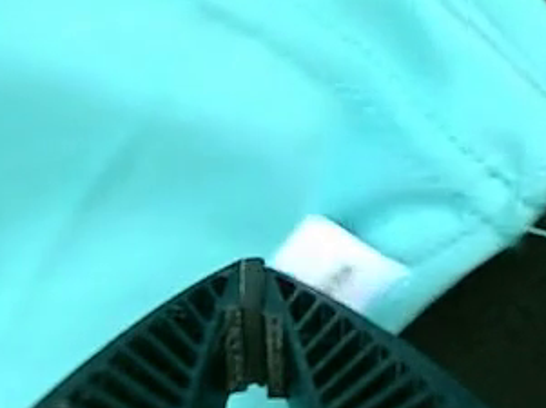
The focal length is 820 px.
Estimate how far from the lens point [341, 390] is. 4.0 inches
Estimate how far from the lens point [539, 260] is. 5.5 inches
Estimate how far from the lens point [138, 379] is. 4.1 inches
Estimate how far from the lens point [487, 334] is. 5.7 inches
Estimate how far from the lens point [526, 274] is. 5.5 inches
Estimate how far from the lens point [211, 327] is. 4.5 inches
